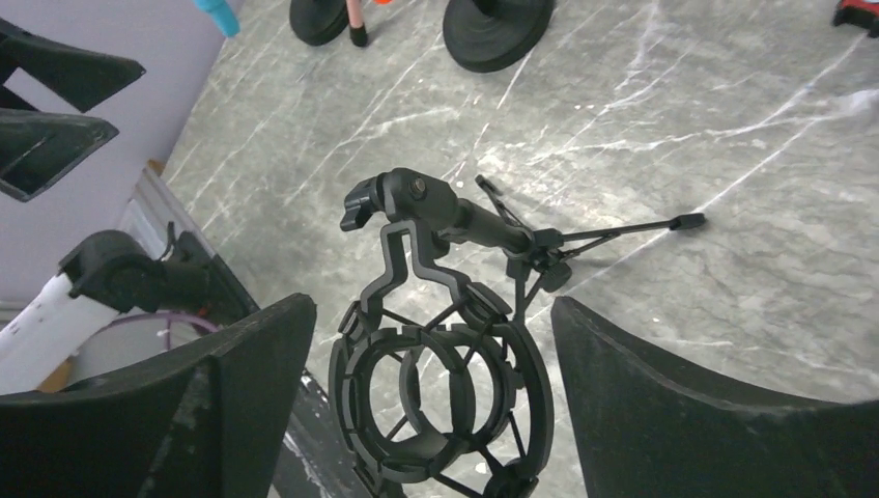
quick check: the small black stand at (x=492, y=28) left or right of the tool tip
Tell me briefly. The small black stand at (x=492, y=28)? right.
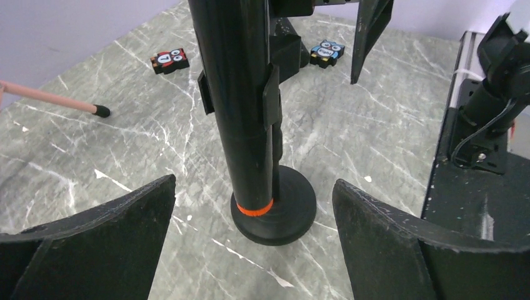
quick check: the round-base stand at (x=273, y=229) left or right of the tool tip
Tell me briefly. The round-base stand? right.
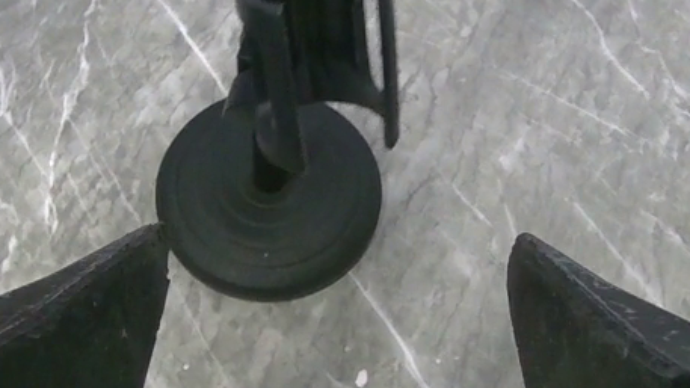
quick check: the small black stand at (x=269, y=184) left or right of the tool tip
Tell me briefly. The small black stand at (x=269, y=184)? left.
